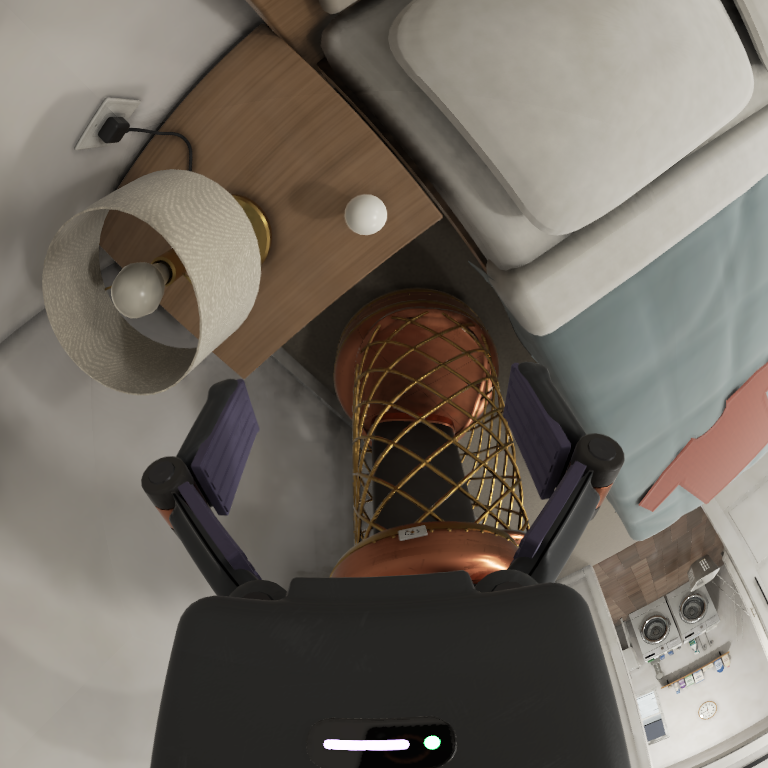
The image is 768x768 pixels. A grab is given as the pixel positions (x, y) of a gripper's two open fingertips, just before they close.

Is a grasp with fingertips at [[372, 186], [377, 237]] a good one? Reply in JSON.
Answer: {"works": true}

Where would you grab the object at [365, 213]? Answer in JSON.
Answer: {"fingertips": [[337, 211], [393, 215]]}

